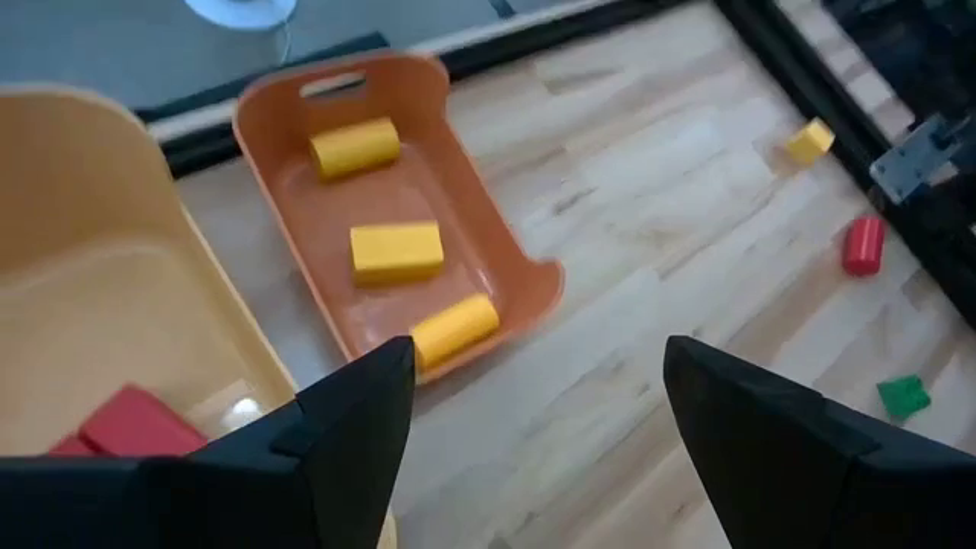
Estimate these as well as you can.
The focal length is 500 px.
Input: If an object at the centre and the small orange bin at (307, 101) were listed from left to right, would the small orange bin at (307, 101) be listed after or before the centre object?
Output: before
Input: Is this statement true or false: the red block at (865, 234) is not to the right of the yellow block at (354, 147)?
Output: false
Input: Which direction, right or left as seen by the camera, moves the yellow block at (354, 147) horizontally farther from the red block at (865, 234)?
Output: left
